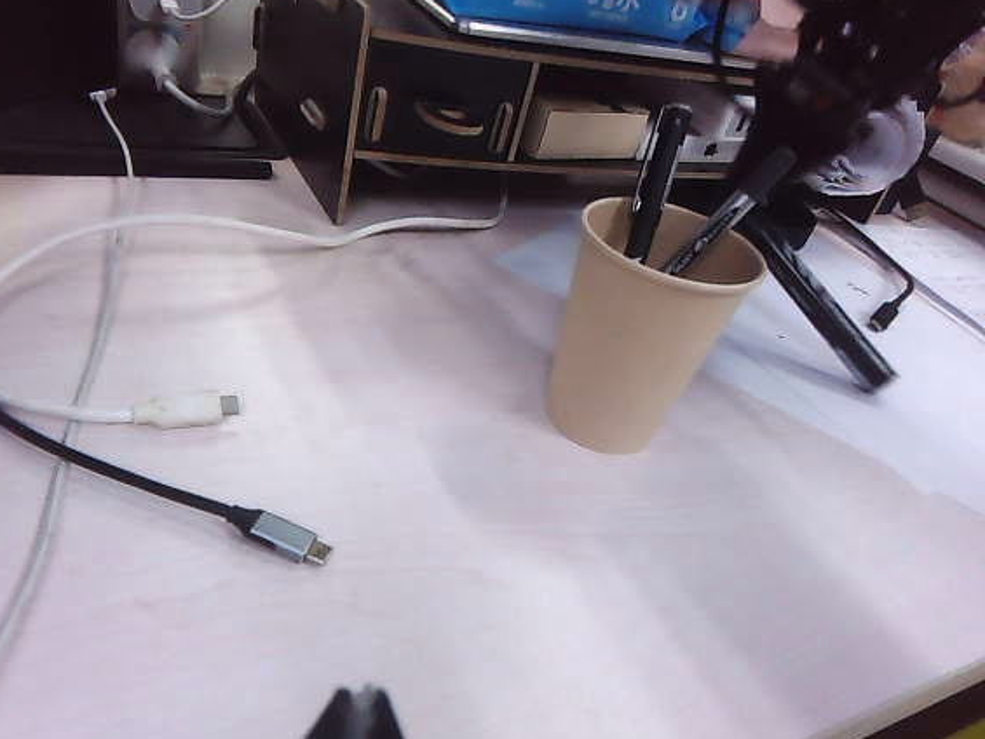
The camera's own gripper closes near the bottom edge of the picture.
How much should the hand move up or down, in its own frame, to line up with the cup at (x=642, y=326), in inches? down: 1.7 inches
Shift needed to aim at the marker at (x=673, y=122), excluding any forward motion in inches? right: 3.8 inches, up: 0.9 inches
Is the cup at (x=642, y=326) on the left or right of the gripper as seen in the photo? right
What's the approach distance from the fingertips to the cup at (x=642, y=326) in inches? 8.5 inches
